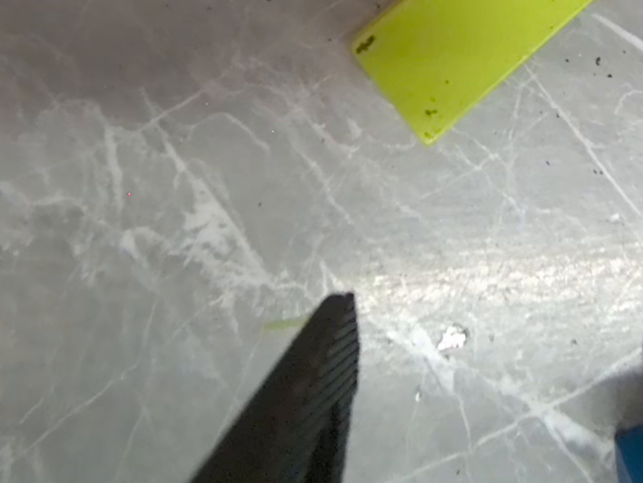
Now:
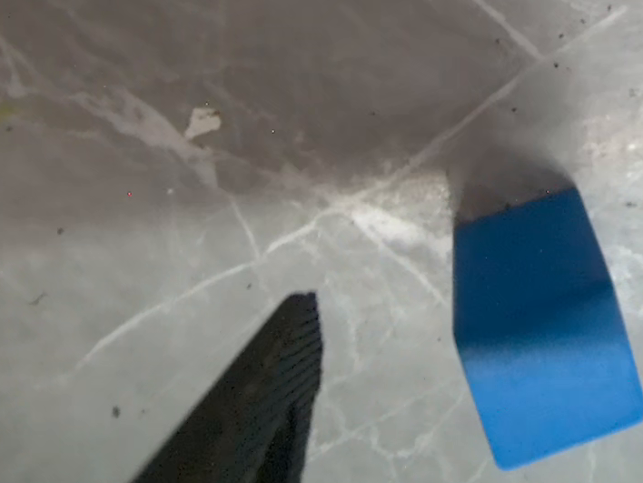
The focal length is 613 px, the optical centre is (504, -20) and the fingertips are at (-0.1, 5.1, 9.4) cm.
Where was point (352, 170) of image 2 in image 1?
[551, 384]
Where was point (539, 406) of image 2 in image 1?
out of view
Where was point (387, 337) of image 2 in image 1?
out of view
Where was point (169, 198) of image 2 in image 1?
[415, 397]
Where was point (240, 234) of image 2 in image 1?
[460, 428]
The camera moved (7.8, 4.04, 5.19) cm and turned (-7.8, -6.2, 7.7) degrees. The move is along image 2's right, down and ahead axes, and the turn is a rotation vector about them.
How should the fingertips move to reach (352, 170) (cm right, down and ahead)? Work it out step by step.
In image 1: (551, 384)
Lens distortion: small
Without the rotation = (551, 384) rotated by (7.8, 6.2, -7.7) degrees = (658, 266)
Shift in x = 658 - 352 = 306 px
Pixels from centre = 658 - 504 = 154 px
Depth = (focal length * move right - pixels from centre * move ahead) / shift = (613 * 7.8 - 154 * 5.19) / 306 = (4781.4 - 799.26) / 306 = 3982.14 / 306 = 13.0 cm
Right of the camera ~ -3.2 cm
Down from the camera ~ 3.8 cm
From the fingertips = (right, down, depth) - fingertips = (-3.2, 3.8, 13.0) - (-0.1, 5.1, 9.4) = (-3.1, -1.3, 3.6) cm
Would the fingertips close on that exact spot? no
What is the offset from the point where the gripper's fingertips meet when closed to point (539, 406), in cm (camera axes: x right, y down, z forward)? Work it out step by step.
In image 1: out of view, so can't triangulate
Depth ~ 11.0 cm
Right of the camera ~ 0.6 cm
Down from the camera ~ 7.1 cm
From the fingertips = (right, down, depth) - fingertips = (0.6, 7.1, 11.0) - (-0.1, 5.1, 9.4) = (0.7, 2.0, 1.6) cm
Would the fingertips close on that exact spot? no
